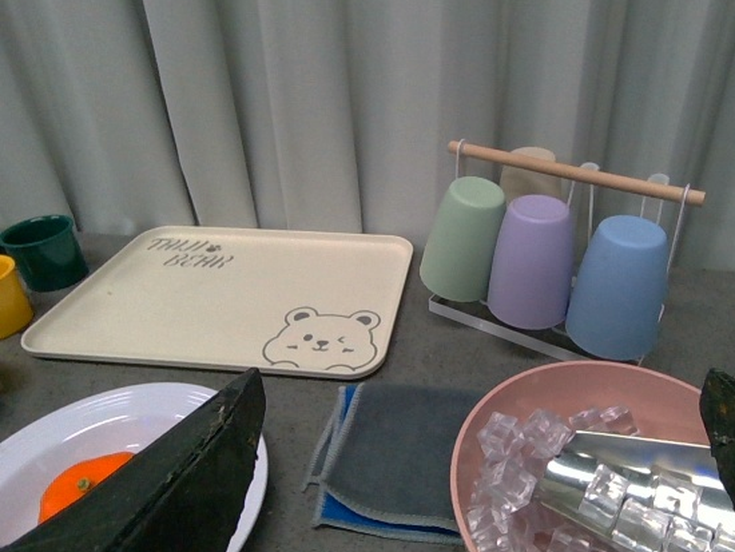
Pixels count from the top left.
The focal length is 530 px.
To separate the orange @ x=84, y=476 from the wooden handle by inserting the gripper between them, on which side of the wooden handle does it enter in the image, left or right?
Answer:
left
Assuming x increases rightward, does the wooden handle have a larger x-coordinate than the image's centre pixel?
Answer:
yes
